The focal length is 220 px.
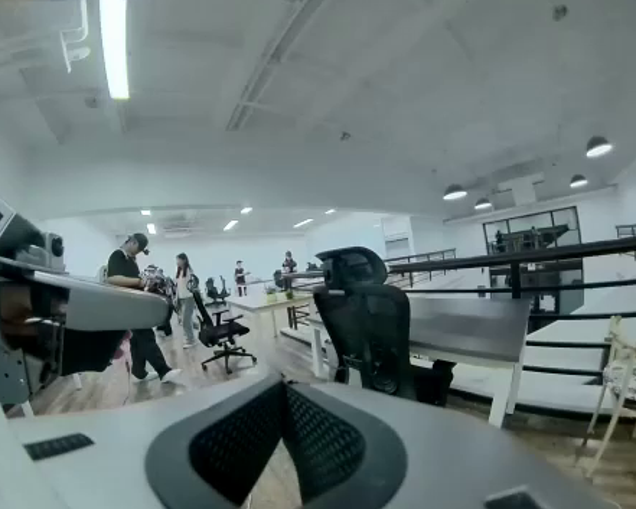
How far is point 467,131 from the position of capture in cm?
345.5

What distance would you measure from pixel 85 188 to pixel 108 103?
105.8 cm

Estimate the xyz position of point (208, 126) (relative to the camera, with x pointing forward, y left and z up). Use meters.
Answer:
(2.628, 1.511, 1.882)

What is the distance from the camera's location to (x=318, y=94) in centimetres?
259.6

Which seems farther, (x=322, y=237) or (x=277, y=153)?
(x=322, y=237)

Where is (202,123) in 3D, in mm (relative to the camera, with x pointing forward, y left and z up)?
(2544, 1562, 1892)

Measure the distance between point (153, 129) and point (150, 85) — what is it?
2.152 feet

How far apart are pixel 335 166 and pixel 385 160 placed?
52.31 inches

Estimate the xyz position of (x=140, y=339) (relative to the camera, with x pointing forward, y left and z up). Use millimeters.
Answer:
(1754, 1873, -913)

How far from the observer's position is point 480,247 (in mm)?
6075

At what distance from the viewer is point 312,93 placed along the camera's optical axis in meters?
2.557

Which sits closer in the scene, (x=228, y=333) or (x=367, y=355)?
(x=367, y=355)

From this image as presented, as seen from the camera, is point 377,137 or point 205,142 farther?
point 377,137

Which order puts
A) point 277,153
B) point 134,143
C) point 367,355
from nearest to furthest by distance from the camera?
point 367,355, point 134,143, point 277,153

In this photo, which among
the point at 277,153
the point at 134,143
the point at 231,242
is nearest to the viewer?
the point at 134,143

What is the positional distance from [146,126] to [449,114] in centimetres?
455.2

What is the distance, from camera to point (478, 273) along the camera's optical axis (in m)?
5.765

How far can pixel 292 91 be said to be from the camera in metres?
2.477

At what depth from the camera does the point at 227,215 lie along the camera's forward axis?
4789mm

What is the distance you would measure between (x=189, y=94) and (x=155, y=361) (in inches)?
124.36

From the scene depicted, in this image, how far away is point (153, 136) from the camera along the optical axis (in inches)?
86.35

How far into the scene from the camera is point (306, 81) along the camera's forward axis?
92.63 inches

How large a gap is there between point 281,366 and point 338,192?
2955mm
